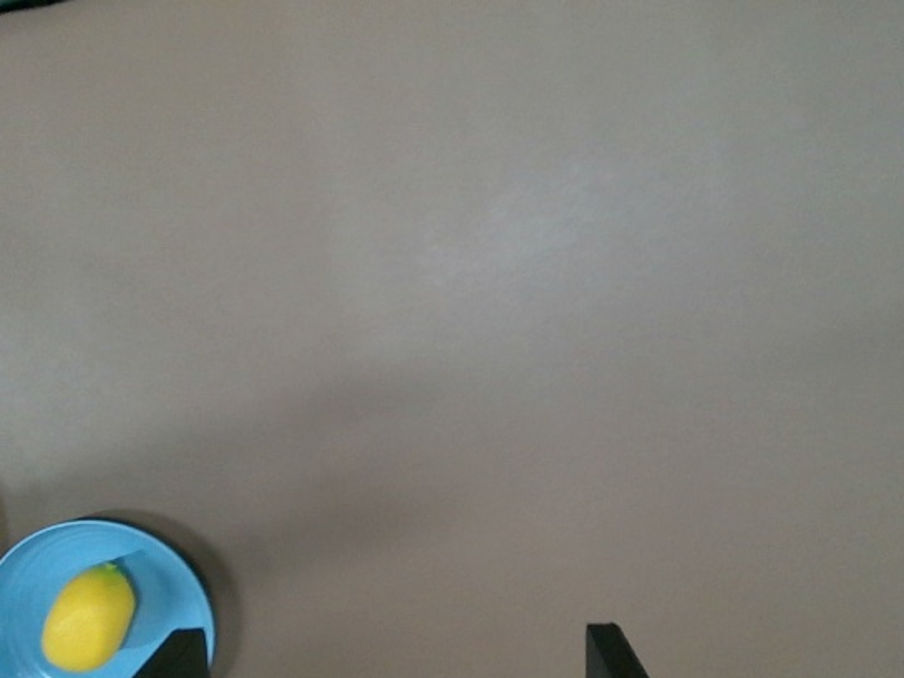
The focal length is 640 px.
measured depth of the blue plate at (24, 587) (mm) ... 539
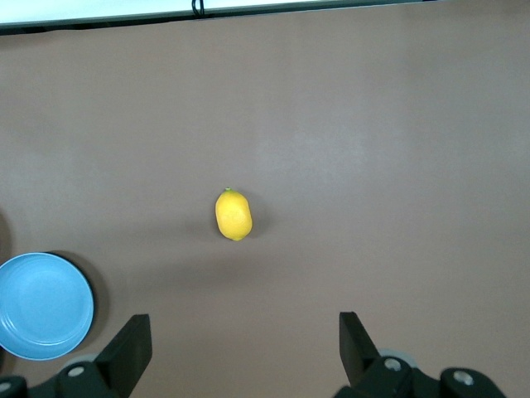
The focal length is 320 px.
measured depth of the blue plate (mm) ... 585
